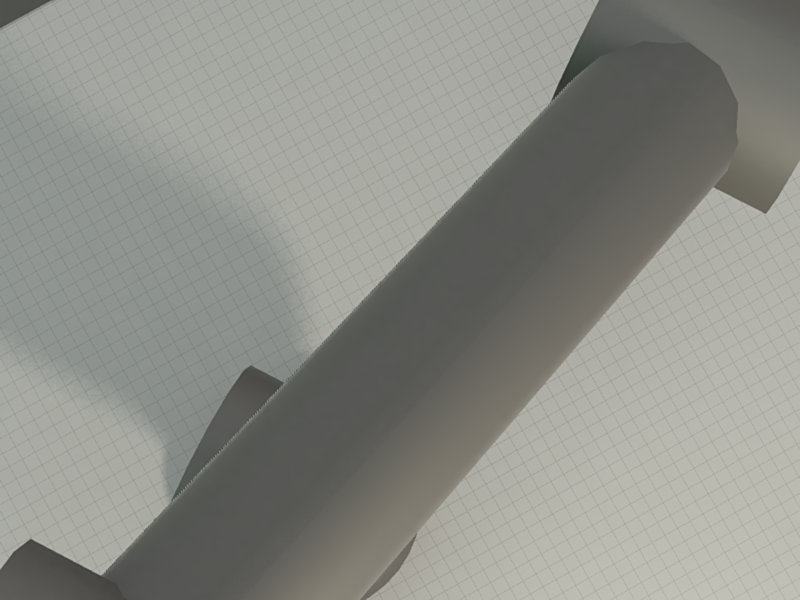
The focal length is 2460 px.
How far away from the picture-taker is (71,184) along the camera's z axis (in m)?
1.385

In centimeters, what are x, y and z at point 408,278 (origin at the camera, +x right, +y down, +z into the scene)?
(0.3, -0.8, 90.9)

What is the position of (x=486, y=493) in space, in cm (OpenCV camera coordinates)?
(4.8, 10.7, 136.5)

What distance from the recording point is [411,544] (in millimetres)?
1331

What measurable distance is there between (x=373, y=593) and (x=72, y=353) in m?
0.217

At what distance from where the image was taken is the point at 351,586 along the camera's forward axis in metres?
0.849

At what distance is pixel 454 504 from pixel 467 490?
0.011 meters

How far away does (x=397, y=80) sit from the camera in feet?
4.558

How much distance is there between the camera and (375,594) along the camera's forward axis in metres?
1.360

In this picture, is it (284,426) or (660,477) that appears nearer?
(284,426)

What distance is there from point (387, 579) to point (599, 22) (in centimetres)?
43.6

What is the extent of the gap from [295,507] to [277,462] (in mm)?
19

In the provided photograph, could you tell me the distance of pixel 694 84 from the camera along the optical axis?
97.9 centimetres

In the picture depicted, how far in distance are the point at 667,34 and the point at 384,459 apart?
238 millimetres

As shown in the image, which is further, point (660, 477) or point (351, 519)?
point (660, 477)

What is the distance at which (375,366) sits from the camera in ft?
2.871

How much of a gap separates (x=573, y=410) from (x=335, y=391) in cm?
51.7

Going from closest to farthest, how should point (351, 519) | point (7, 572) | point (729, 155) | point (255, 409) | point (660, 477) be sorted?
point (7, 572) < point (351, 519) < point (729, 155) < point (255, 409) < point (660, 477)

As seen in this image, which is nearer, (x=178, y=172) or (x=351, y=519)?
(x=351, y=519)

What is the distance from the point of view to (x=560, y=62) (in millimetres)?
1390

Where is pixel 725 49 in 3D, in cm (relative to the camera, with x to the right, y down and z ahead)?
(13.1, -10.1, 98.9)

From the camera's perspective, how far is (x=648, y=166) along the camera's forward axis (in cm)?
95.5

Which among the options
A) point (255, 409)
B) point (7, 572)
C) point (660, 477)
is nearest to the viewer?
point (7, 572)
